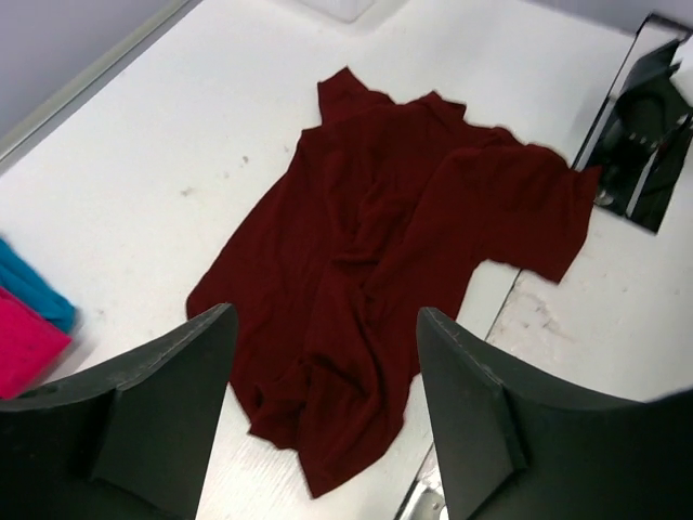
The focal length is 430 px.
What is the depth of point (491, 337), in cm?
48.9
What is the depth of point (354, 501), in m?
0.426
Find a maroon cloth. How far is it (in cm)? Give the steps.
Position in the image: (395, 197)
Edge pixels: (277, 447), (473, 126)
Span in pixels = √((473 − 277)² + (447 − 126)²) = 376 px
Physical span ≈ 48.6 cm
Distance = focal length × physical span ÷ span in pixels = 430 × 48.6 ÷ 376 = 55.6 cm
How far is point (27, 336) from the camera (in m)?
0.438
